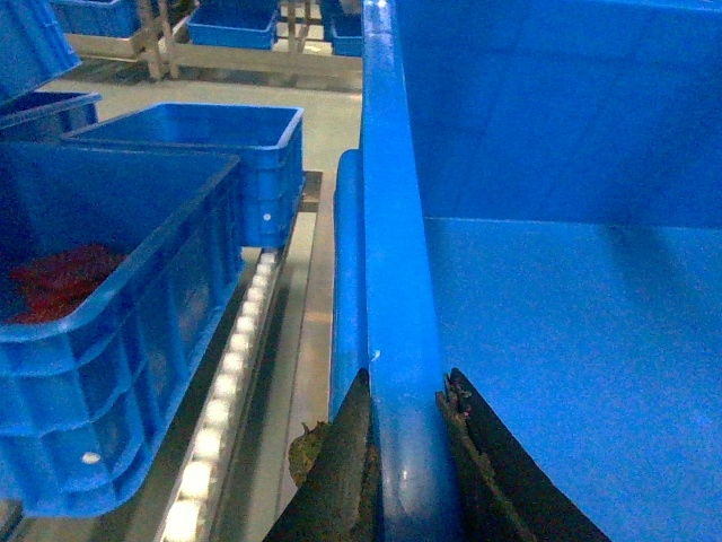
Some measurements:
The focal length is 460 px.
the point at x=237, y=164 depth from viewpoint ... 22.8 inches
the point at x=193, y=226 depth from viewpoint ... 17.3 inches
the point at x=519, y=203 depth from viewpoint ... 13.0 inches
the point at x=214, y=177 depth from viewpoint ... 20.2 inches
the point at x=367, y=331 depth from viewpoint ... 4.4 inches
